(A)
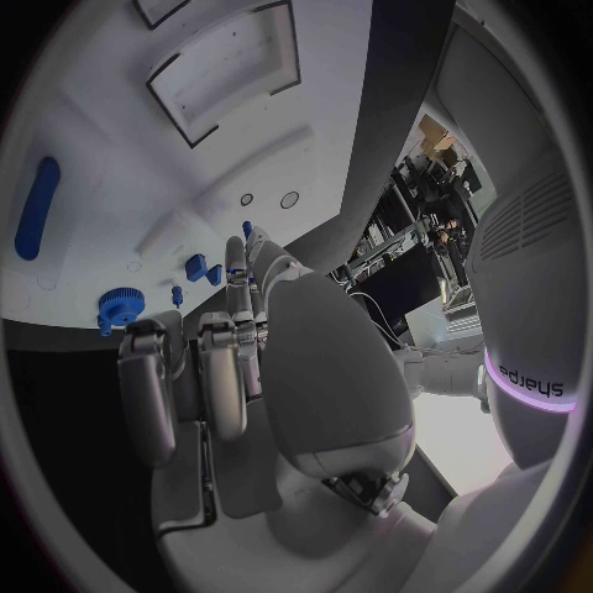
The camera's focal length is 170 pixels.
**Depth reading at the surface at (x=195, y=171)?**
The distance from the camera to the surface at (x=195, y=171) is 95 mm.

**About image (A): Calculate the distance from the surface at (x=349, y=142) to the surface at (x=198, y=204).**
The surface at (x=349, y=142) and the surface at (x=198, y=204) are 156 mm apart.

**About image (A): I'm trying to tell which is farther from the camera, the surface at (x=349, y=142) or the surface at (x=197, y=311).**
In terms of distance to the camera, between the surface at (x=349, y=142) and the surface at (x=197, y=311) the larger belongs to the surface at (x=197, y=311).

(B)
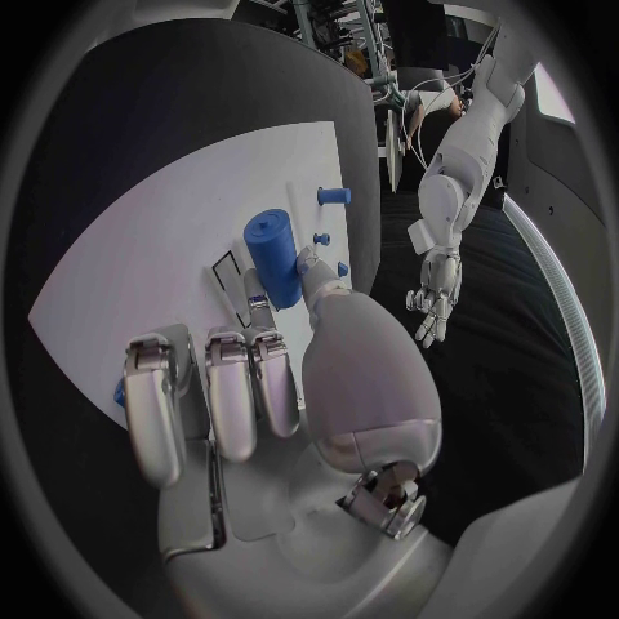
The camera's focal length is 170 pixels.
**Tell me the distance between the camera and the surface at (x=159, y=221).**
The surface at (x=159, y=221) has a depth from the camera of 83 mm.

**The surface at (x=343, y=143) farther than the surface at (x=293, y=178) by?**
Along the optical axis, the surface at (x=343, y=143) lies beyond the surface at (x=293, y=178) by 100 mm.

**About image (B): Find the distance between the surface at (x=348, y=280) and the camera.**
The surface at (x=348, y=280) lies at roughly 394 mm from the camera.

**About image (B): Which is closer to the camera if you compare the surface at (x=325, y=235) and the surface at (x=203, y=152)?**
Of the surface at (x=325, y=235) and the surface at (x=203, y=152), the shallower in depth is the surface at (x=203, y=152).

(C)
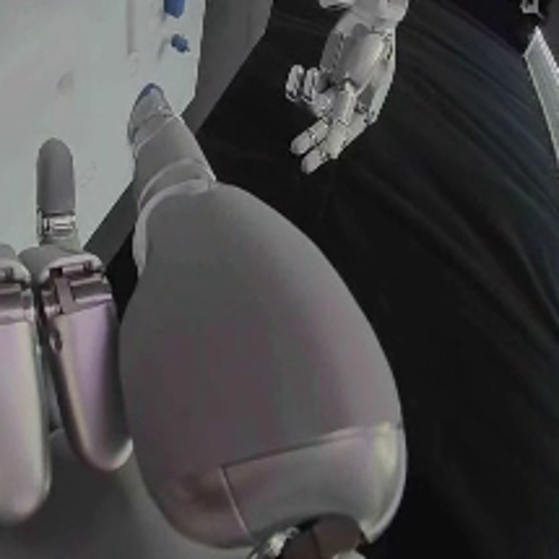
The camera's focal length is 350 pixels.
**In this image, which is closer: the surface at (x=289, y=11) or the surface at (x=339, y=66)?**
Out of the surface at (x=289, y=11) and the surface at (x=339, y=66), closest to the camera is the surface at (x=339, y=66).

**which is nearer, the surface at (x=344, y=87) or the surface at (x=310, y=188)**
Between the surface at (x=344, y=87) and the surface at (x=310, y=188), the one more in the foreground is the surface at (x=344, y=87).

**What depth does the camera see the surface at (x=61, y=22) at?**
The camera depth at the surface at (x=61, y=22) is 172 mm.

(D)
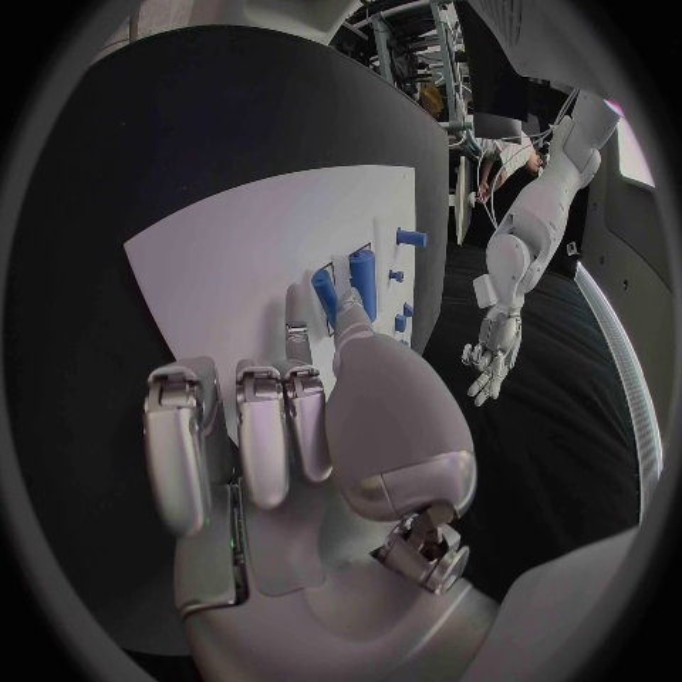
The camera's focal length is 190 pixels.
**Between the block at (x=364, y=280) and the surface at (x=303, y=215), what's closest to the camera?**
Checking the block at (x=364, y=280) against the surface at (x=303, y=215), the one with less depth is the surface at (x=303, y=215).

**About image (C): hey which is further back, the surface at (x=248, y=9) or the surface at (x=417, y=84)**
Of the surface at (x=248, y=9) and the surface at (x=417, y=84), the one with the larger depth is the surface at (x=417, y=84).

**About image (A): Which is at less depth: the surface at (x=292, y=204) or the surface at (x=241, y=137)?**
The nearer to the camera, of the surface at (x=292, y=204) and the surface at (x=241, y=137), is the surface at (x=241, y=137).

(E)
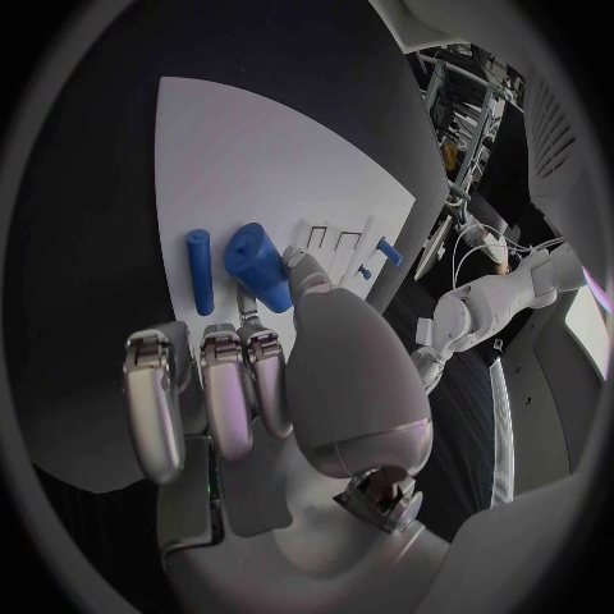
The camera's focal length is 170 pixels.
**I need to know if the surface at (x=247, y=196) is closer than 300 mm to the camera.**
yep

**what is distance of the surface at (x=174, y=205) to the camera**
The surface at (x=174, y=205) is at a depth of 75 mm.

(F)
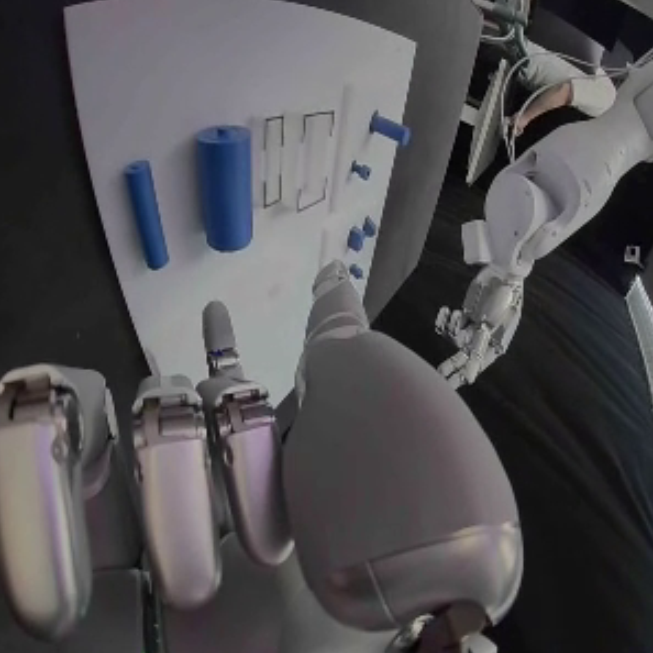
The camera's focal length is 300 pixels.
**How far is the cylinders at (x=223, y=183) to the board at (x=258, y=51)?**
In the real scene, the cylinders at (x=223, y=183) and the board at (x=258, y=51) are separated by 82 mm, point to point.

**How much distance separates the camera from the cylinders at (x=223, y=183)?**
The cylinders at (x=223, y=183) have a depth from the camera of 157 mm.

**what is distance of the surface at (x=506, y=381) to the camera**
From the lens, the surface at (x=506, y=381) is about 1261 mm away.

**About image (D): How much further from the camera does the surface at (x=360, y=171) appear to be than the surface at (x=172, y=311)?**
From the camera, the surface at (x=360, y=171) is more distant than the surface at (x=172, y=311) by 94 mm.

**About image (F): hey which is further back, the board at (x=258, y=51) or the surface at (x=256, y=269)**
Between the surface at (x=256, y=269) and the board at (x=258, y=51), the one that lies farther from the camera is the surface at (x=256, y=269).

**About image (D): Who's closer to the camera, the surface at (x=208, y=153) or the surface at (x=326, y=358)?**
Comparing the surface at (x=208, y=153) with the surface at (x=326, y=358), the nearer to the camera is the surface at (x=208, y=153).

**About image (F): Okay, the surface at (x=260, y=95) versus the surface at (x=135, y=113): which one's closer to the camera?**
Between the surface at (x=260, y=95) and the surface at (x=135, y=113), the one closer to the camera is the surface at (x=135, y=113).

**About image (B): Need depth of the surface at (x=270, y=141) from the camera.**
From the lens, the surface at (x=270, y=141) is about 143 mm away.

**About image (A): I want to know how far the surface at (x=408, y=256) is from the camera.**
In camera coordinates, the surface at (x=408, y=256) has a depth of 1101 mm.

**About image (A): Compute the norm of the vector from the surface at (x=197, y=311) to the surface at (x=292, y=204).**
The distance of the surface at (x=197, y=311) from the surface at (x=292, y=204) is about 270 mm.

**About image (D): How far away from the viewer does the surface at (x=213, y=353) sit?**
The surface at (x=213, y=353) has a depth from the camera of 111 mm.

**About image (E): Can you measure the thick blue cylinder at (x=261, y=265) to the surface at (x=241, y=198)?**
A straight line from the thick blue cylinder at (x=261, y=265) to the surface at (x=241, y=198) would be 39 mm long.

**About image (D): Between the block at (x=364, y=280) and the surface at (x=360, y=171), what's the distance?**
Measured in 3D, the distance from the block at (x=364, y=280) to the surface at (x=360, y=171) is 105 mm.

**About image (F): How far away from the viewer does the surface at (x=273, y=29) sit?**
The camera is separated from the surface at (x=273, y=29) by 163 mm.

